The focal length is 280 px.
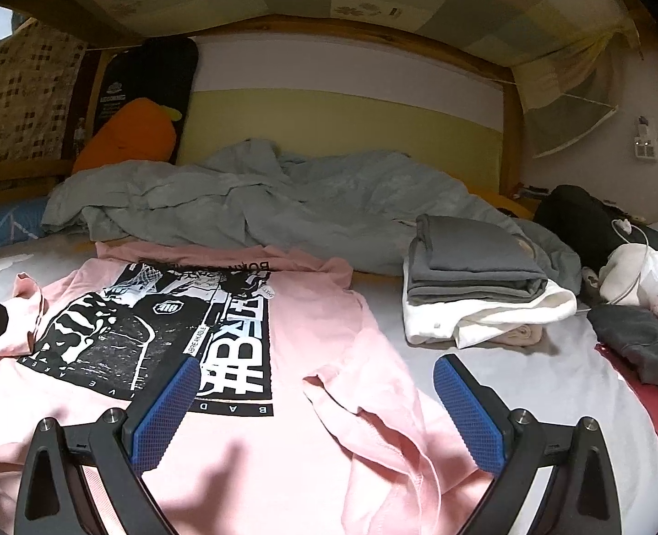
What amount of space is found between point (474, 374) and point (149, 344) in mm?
295

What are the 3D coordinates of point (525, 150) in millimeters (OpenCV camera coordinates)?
(852, -507, 928)

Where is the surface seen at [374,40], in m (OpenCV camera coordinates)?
(0.199, -0.940, 0.881)

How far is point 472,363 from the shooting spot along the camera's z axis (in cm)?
24.1

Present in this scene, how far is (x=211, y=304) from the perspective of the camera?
0.308 metres

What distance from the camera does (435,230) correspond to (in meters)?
0.343

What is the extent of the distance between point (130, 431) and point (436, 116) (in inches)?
50.48

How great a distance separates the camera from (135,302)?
275 mm

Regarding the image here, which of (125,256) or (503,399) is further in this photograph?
(125,256)

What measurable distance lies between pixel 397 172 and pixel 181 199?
0.593 metres

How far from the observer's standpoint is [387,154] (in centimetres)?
85.4

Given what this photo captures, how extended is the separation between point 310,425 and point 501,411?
12.2cm

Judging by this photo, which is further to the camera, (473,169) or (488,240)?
(473,169)

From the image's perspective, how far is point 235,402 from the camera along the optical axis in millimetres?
166

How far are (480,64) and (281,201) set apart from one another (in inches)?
45.48

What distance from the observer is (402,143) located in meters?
1.031

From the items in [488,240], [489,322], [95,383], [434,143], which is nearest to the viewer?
[95,383]

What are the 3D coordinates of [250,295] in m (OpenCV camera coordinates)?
(-0.098, 0.035, 0.344)

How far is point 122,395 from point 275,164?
2.774ft

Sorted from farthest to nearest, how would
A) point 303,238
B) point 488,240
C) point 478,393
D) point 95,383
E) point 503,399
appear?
point 303,238 > point 488,240 > point 503,399 > point 95,383 > point 478,393

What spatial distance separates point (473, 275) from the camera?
0.268 metres

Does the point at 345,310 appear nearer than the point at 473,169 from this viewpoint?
Yes

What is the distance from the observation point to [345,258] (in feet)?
1.663
